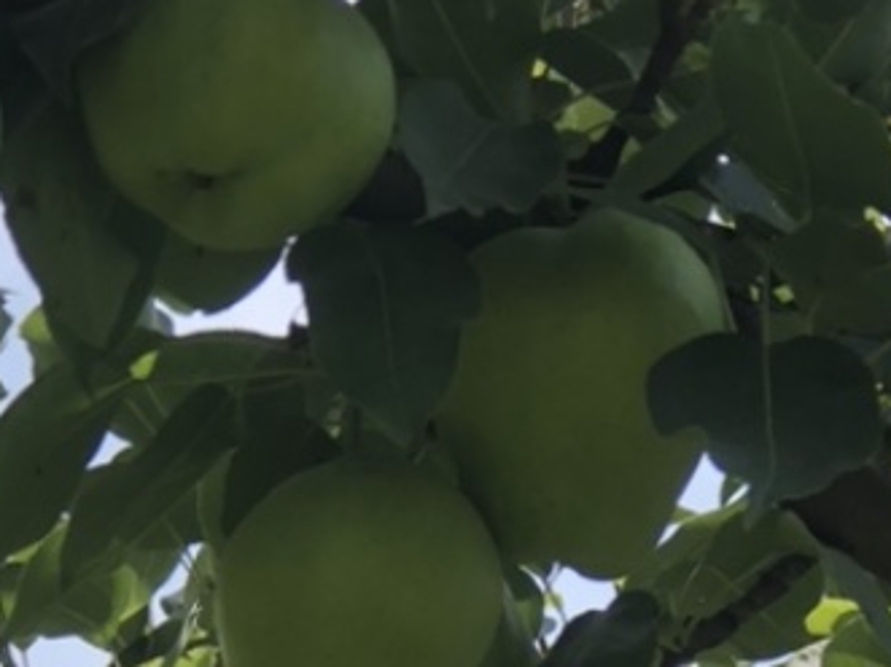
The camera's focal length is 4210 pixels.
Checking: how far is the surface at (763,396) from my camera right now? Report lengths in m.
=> ~0.972 metres
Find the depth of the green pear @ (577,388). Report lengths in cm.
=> ~100.5 centimetres
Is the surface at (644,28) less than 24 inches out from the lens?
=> nope
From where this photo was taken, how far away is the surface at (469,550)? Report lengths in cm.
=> ~101.9 centimetres
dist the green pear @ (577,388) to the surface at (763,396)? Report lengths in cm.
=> ~5.5 centimetres
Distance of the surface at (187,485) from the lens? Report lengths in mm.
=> ~1072 millimetres
